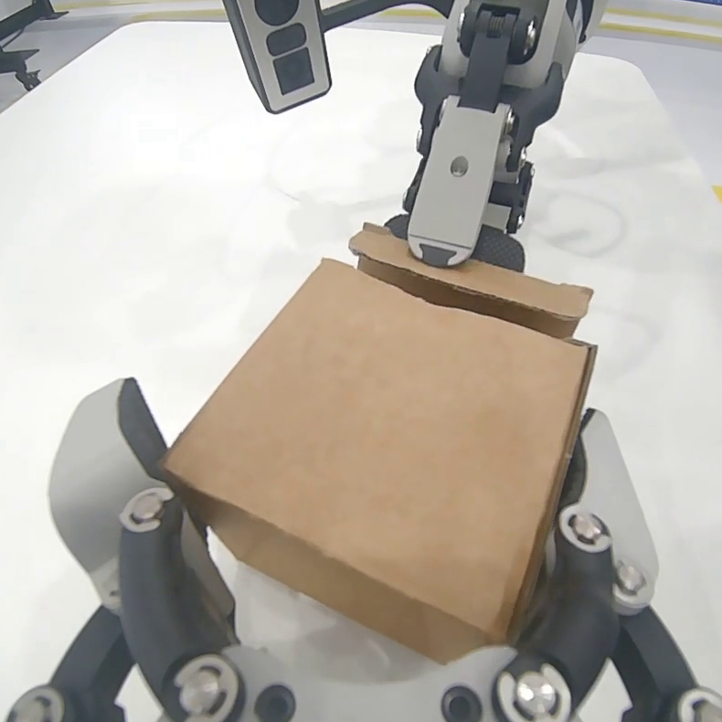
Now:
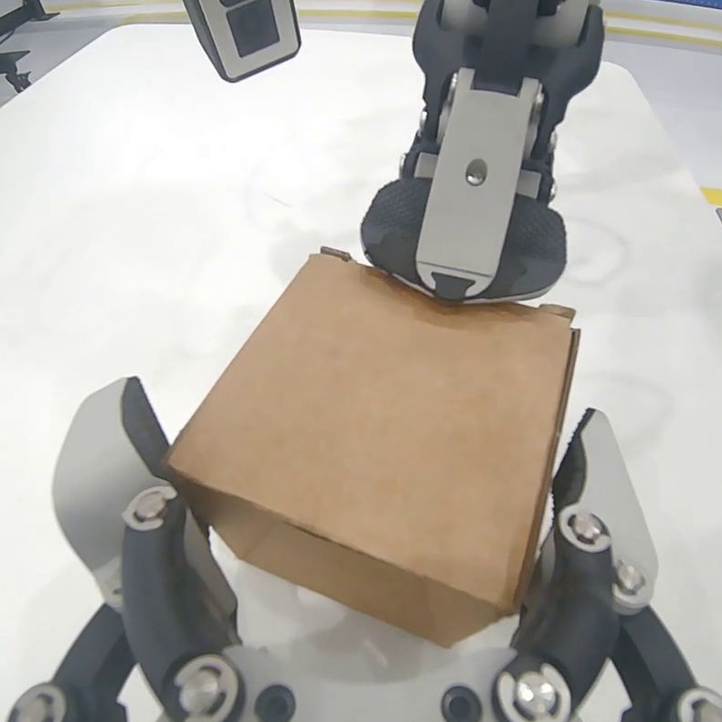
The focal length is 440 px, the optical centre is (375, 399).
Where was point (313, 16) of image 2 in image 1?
hidden
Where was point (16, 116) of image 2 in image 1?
[26, 114]
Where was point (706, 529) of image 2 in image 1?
[712, 527]
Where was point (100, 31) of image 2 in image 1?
[109, 29]
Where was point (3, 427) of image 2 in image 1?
[12, 420]
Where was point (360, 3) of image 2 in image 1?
hidden
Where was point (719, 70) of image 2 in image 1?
out of view
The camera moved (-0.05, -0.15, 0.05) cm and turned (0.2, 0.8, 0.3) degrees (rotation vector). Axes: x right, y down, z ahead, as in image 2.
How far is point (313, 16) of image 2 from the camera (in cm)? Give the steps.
Match in image 1: hidden, so can't triangulate
Depth ~ 230.2 cm
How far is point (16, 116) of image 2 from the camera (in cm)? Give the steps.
Match in image 1: (26, 114)
Lens distortion: too large to triangulate
Depth ~ 35.4 cm
